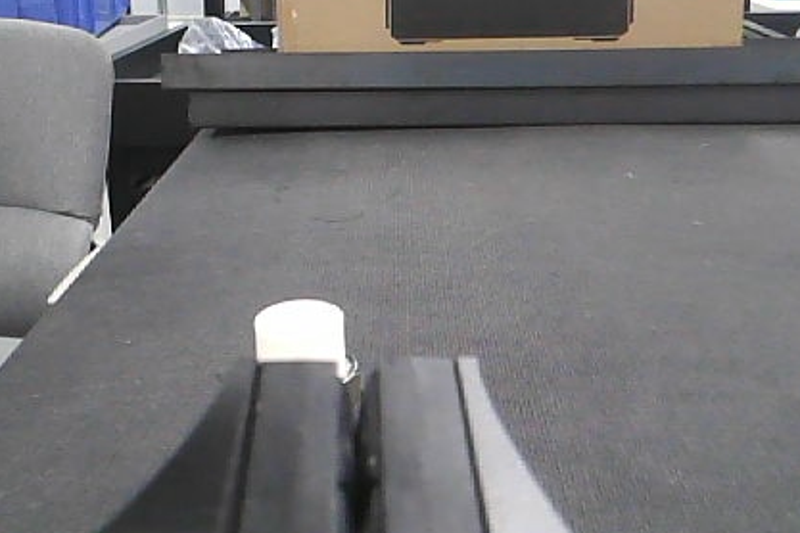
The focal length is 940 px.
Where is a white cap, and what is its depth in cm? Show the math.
Location: (305, 334)
Edges: (255, 324), (347, 343)
Apparent span = sqrt((347 - 255)**2 + (343 - 324)**2) = 94 px
Actual span ~ 3.4 cm
Distance = focal length * actual span / apparent span = 940 * 3.4 / 94 = 34.0 cm
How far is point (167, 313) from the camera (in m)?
0.567
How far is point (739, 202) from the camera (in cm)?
72.1
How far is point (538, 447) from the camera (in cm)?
41.7
